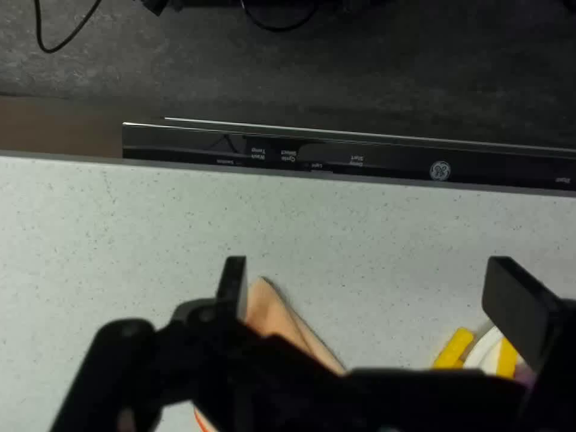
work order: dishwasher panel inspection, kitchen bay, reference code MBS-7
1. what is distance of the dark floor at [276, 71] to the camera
1.175 m
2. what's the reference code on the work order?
the reference code is MBS-7.
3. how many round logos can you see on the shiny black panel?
just one
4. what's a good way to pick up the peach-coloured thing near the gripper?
it looks soft like cloth, so pinch a raised fold gently and lift it slowly.
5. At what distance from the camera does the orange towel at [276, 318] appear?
0.407 m
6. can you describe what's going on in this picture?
a black gripper is reaching over a pale speckled counter, with a peach cloth-like item between its fingers and something yellow and white off to the right. past the counter's edge there's a shiny black appliance panel with small labels, and a dark floor with a black cable on it.
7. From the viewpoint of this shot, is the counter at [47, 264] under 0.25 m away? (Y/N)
N
